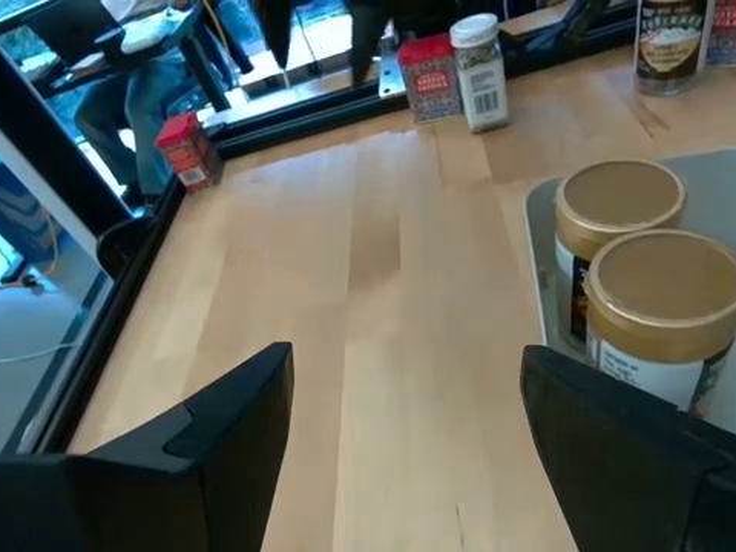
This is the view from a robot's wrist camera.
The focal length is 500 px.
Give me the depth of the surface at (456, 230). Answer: About 43.9 cm.
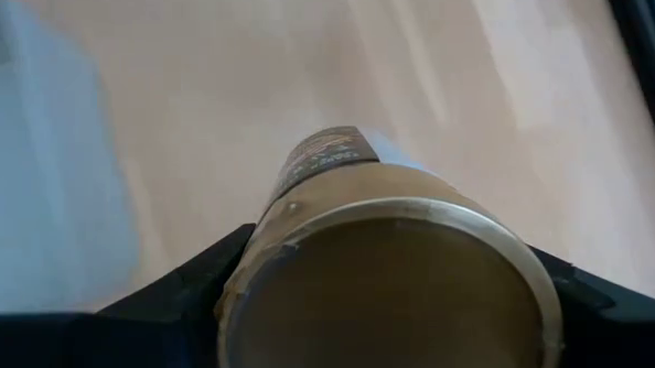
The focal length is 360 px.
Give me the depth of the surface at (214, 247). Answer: About 8.8 cm.
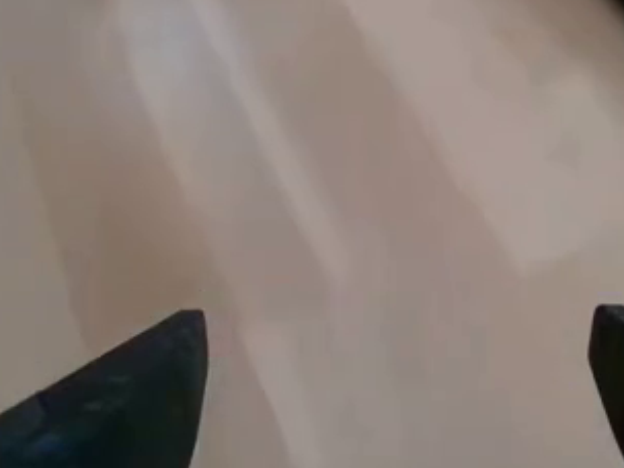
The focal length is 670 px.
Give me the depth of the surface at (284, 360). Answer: About 22.1 cm.
